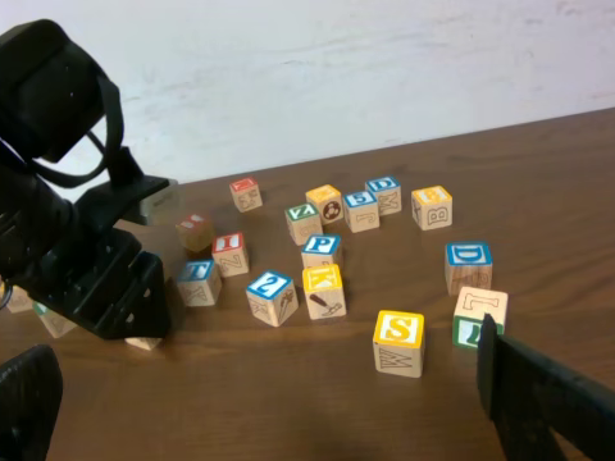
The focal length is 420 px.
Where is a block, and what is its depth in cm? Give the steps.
Location: (400, 325)
Opposite edges: (396, 374), (402, 313)
Apparent span = √((402 - 396)² + (374 - 313)²) = 61 px
Physical span ≈ 4.1 cm
Distance from the camera = focal length × physical span / apparent span = 420 × 4.1 / 61 = 28.2 cm
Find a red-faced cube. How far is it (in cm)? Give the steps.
Location: (229, 254)
Opposite edges: (225, 236), (234, 274)
Apparent span = √((234 - 225)² + (274 - 236)²) = 39 px
Physical span ≈ 3.8 cm
Distance from the camera = focal length × physical span / apparent span = 420 × 3.8 / 39 = 40.9 cm
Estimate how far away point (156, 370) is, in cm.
32.9
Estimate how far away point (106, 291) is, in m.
0.288
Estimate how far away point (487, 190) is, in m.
0.446
